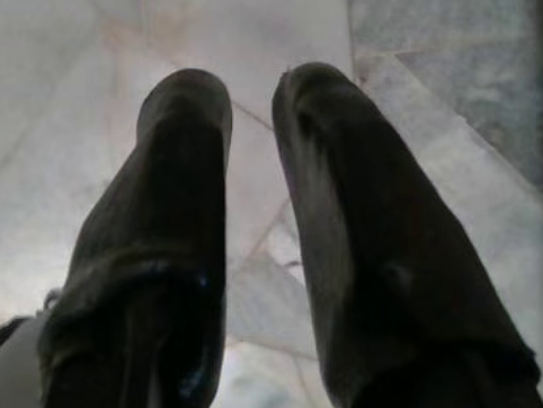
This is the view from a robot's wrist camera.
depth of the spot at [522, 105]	70.2 cm
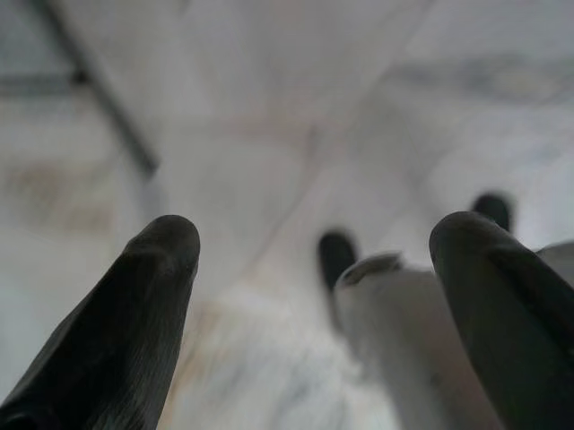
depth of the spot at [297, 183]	60.0 cm
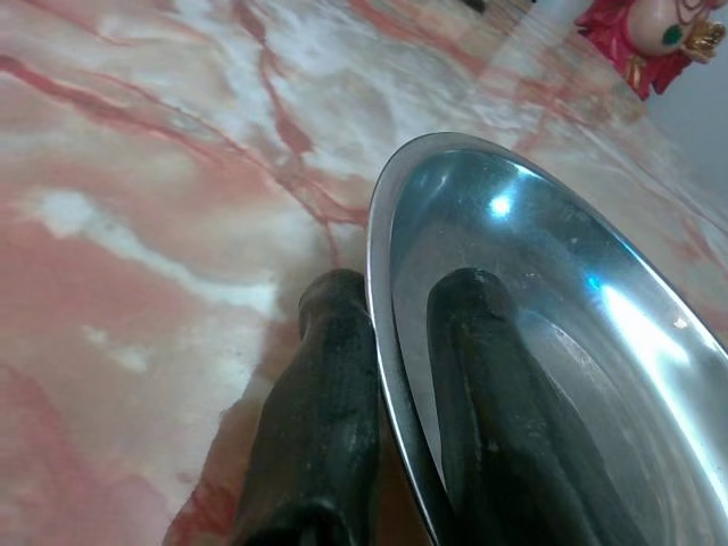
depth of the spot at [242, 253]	14.4 cm
